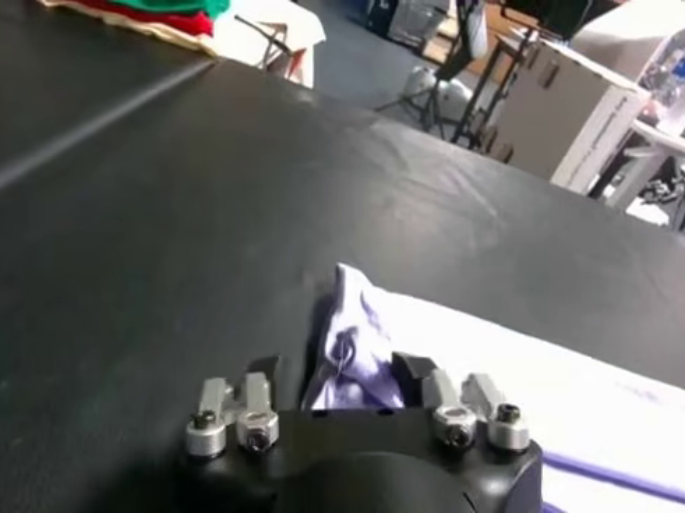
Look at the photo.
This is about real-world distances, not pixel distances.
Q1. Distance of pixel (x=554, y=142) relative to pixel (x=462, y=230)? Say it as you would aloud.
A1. Four feet.

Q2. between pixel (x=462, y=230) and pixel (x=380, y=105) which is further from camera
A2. Pixel (x=380, y=105).

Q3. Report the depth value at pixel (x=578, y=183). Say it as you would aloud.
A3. Four feet.

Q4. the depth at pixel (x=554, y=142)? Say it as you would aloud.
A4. Five feet.

